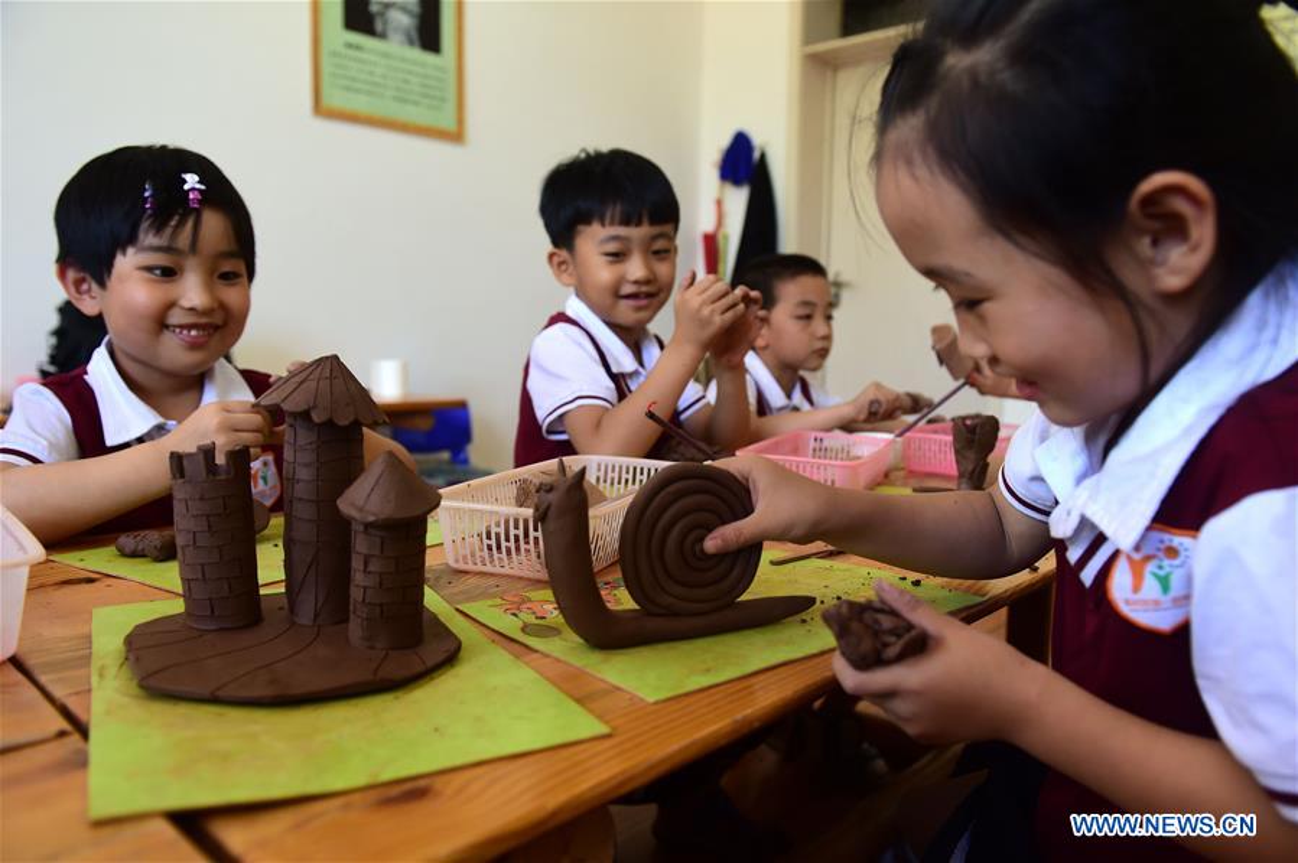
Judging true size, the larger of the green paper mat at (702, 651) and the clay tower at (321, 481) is the green paper mat.
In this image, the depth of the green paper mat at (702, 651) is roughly 681 millimeters.
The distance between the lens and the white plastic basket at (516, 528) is 832 millimeters.
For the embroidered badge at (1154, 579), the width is 58 millimeters.
